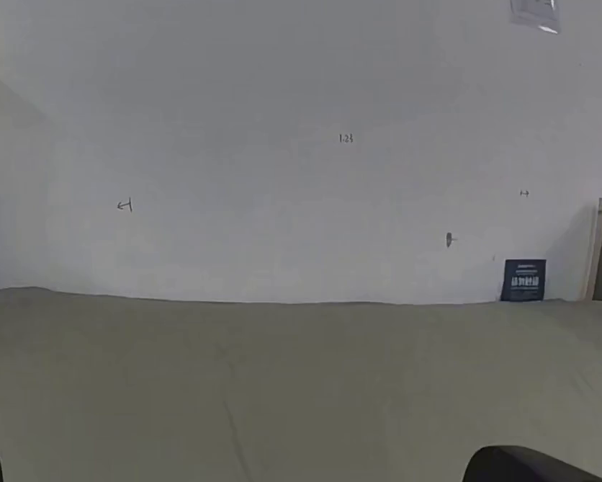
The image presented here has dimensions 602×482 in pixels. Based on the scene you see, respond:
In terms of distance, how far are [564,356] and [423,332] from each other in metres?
0.35

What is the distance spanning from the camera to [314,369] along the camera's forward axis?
745 mm

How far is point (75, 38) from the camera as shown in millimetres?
1013

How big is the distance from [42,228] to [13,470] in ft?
3.06

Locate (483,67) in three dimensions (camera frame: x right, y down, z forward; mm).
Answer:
(584, -535, 1138)

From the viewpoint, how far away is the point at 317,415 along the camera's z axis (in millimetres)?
595

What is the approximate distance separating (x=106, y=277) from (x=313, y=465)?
934 mm

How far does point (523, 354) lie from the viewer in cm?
81.7

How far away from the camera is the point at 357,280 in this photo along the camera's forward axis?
3.998ft

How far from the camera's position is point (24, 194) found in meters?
1.09

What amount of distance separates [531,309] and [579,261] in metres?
0.37

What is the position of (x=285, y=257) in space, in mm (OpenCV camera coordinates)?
(-44, 48, 1188)

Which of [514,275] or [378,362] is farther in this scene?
[514,275]

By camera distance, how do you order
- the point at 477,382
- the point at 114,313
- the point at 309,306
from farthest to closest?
the point at 309,306 → the point at 114,313 → the point at 477,382

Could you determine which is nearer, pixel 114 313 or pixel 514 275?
pixel 114 313

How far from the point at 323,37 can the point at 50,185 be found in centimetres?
93.9

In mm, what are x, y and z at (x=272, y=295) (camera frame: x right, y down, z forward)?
(-83, 163, 1204)

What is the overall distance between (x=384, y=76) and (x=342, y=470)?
3.359 feet

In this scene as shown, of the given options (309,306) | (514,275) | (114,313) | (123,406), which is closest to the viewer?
(123,406)

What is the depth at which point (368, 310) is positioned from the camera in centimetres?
108.9

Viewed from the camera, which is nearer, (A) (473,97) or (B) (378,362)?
(B) (378,362)

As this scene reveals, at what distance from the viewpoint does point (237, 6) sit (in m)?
1.05

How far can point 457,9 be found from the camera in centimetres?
109.8
